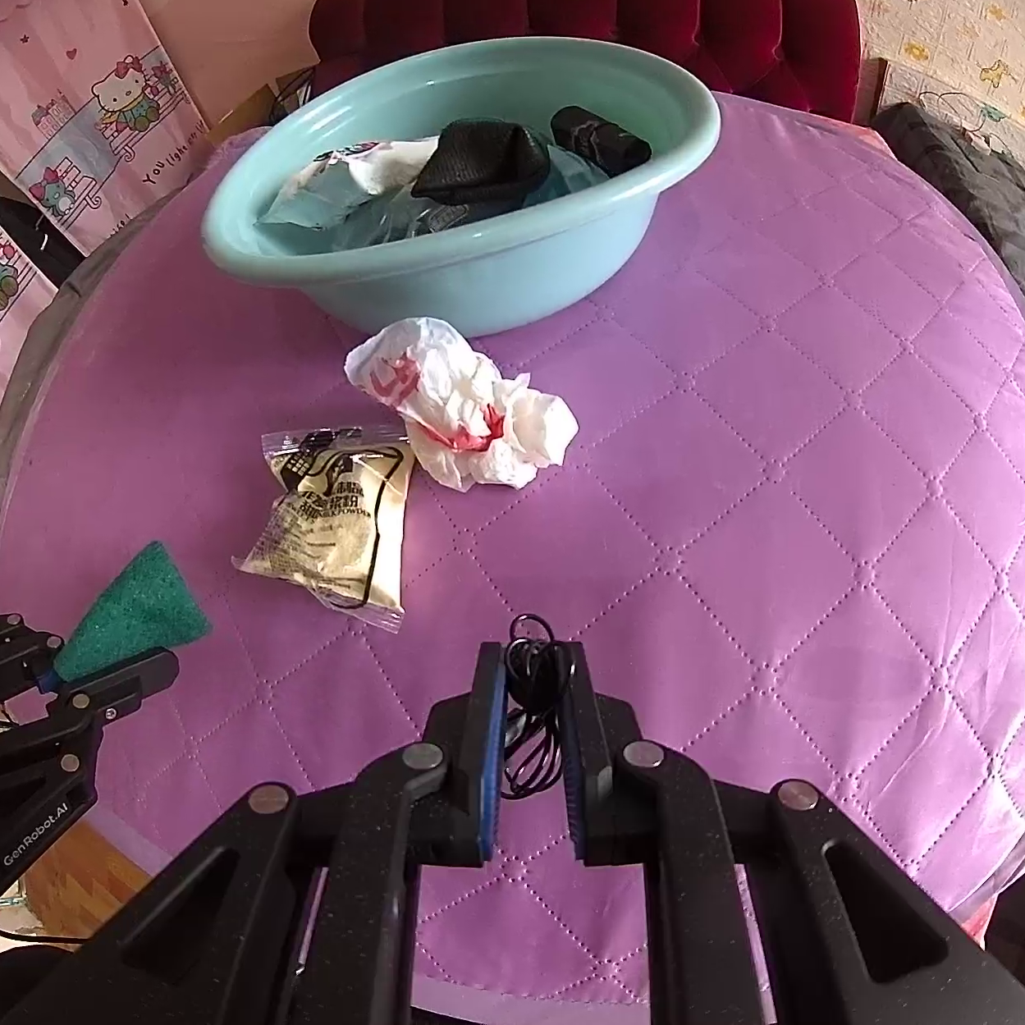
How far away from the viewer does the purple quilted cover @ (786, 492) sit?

approx. 7.5 inches

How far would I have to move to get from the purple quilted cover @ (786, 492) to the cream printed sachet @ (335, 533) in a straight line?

approx. 7.3 inches

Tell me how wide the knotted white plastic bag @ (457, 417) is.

approx. 1.9 inches

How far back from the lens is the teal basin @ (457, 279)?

approx. 7.0 inches

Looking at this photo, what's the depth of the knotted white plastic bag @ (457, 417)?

approx. 7.2 inches

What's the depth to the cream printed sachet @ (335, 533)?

approx. 7.6 inches

